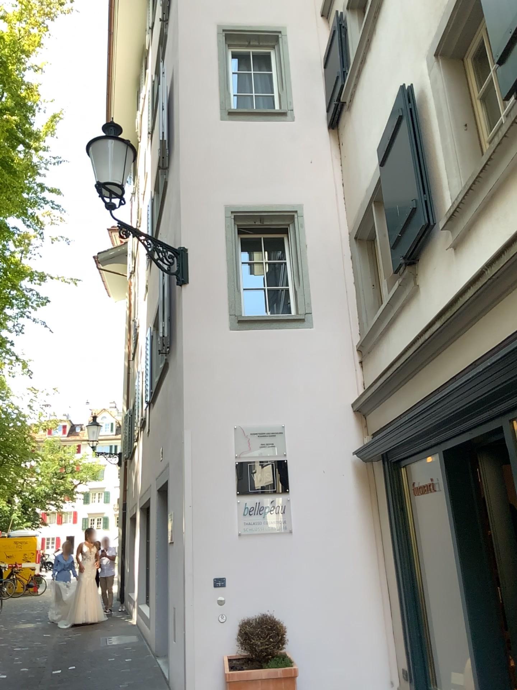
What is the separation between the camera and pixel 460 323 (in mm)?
3443

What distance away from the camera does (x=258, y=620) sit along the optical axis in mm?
4609

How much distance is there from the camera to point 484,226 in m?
3.05

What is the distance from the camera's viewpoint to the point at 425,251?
4020 millimetres

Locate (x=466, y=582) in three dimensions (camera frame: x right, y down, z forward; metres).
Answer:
(1.38, 1.60, 3.86)

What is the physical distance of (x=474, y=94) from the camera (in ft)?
11.4

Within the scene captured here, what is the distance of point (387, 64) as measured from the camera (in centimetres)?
471

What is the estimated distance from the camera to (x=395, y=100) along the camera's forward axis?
13.8ft

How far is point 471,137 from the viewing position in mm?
3506

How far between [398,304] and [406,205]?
0.80 meters

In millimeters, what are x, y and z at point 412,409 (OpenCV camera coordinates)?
(1009, 441, 3805)

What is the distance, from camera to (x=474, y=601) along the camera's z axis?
12.4ft

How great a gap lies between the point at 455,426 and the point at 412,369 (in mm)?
700

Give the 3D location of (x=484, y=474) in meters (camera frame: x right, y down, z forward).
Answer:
(1.55, 0.90, 3.95)
